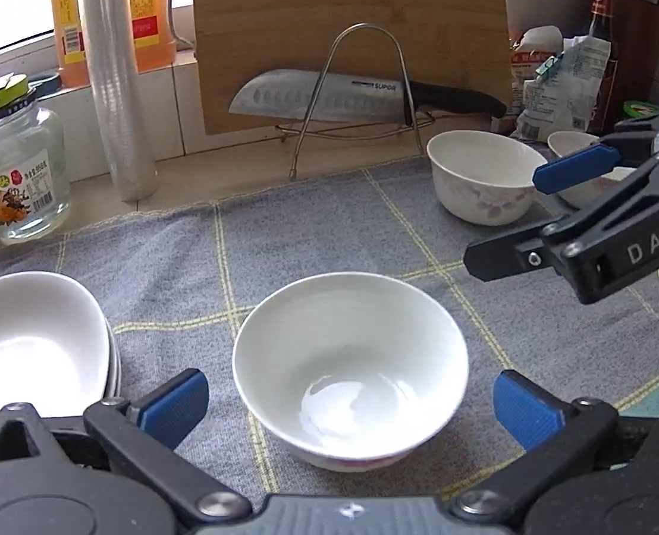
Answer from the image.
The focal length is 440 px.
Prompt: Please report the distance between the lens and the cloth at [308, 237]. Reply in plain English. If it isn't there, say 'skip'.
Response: It's roughly 13.9 inches from the lens.

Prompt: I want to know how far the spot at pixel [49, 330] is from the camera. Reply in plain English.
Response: Around 9.6 inches.

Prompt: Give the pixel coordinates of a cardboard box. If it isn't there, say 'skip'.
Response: skip

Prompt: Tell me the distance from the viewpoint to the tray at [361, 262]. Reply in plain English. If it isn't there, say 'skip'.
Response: skip

